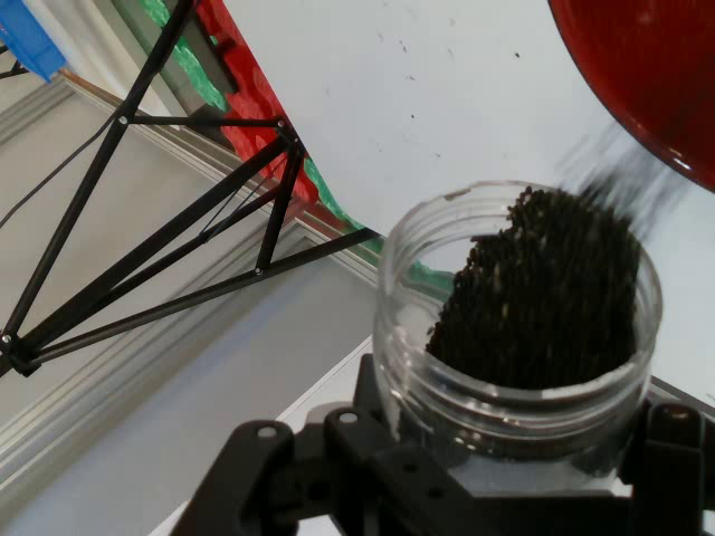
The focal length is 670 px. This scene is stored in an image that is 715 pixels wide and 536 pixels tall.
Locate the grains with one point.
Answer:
[541, 290]

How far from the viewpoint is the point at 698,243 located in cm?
35.5

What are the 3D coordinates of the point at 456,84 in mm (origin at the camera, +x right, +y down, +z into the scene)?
(63, -117, 430)

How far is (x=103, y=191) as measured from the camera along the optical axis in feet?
5.524

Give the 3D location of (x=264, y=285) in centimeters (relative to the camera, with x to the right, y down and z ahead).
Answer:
(-15.1, 2.8, 109.5)

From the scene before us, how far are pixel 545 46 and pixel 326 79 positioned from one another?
268 millimetres

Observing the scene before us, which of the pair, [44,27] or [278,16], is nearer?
[278,16]

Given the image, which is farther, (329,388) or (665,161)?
(329,388)

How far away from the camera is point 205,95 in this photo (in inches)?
44.37

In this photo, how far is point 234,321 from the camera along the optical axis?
1067 millimetres

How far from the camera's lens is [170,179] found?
5.236 feet

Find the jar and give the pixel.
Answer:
(525, 324)

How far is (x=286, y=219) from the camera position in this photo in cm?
110.7

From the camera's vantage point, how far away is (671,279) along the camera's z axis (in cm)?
39.5

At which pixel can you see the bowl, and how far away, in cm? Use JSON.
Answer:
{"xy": [659, 79], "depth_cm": 24.0}

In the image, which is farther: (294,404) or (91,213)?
(91,213)

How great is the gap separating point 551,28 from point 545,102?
0.049m

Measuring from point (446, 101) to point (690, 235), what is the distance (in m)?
0.177

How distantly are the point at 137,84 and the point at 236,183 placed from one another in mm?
162

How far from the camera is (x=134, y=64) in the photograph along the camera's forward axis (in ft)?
3.782
